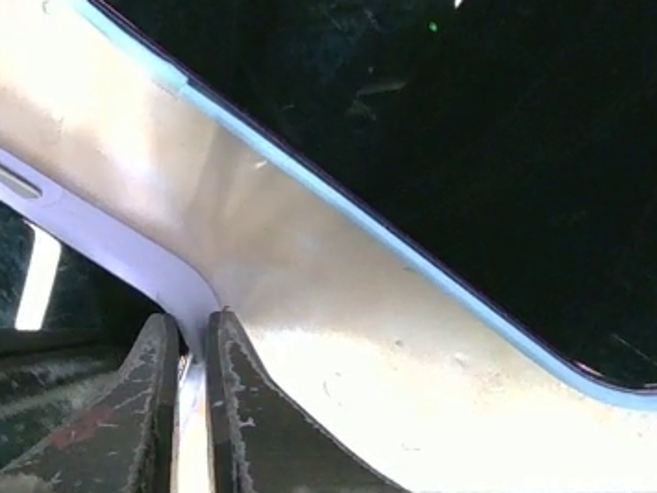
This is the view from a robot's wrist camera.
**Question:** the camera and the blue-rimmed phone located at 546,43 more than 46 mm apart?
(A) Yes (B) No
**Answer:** (A) Yes

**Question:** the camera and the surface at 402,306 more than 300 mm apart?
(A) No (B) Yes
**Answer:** (A) No

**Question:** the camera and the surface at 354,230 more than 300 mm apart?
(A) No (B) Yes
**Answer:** (A) No

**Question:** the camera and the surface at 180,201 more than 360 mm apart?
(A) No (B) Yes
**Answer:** (A) No

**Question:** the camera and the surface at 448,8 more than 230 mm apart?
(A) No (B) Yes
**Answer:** (A) No

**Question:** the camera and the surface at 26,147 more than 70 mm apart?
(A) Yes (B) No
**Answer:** (A) Yes

